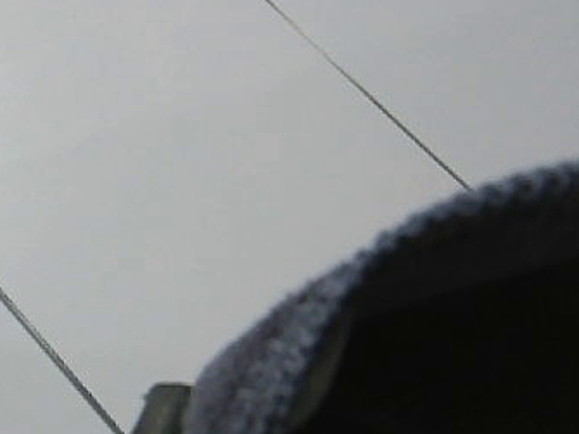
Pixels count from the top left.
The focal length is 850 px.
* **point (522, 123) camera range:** 82 centimeters.
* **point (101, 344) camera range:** 75 centimeters.
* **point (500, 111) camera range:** 83 centimeters.
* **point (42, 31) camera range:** 82 centimeters.
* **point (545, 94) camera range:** 83 centimeters.
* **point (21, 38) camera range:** 82 centimeters.
